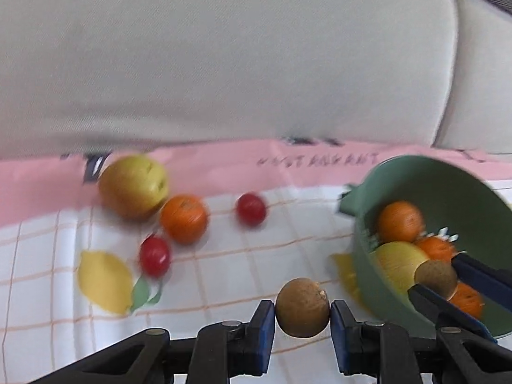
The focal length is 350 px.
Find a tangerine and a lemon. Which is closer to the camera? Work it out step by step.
Tangerine: at (183, 216), depth ~ 28.3 cm
Lemon: at (106, 280), depth ~ 25.0 cm
Compare the depths: 25.0 < 28.3
Closer to the camera: lemon
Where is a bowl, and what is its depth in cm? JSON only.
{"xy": [454, 199], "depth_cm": 36.4}
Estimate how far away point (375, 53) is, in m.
0.457
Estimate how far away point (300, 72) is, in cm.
42.9
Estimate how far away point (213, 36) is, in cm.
36.3
